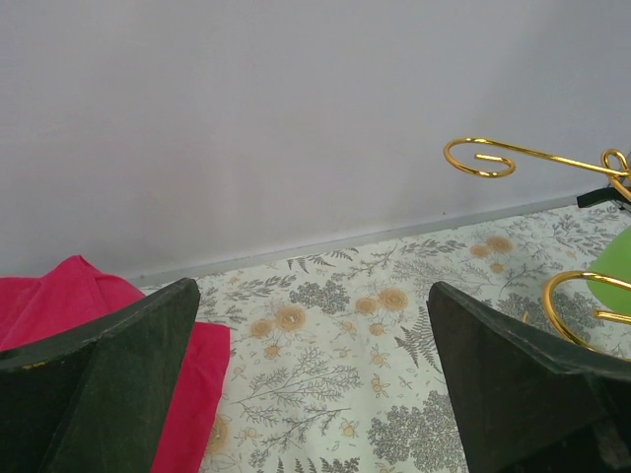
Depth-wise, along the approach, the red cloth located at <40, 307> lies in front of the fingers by 110 mm.
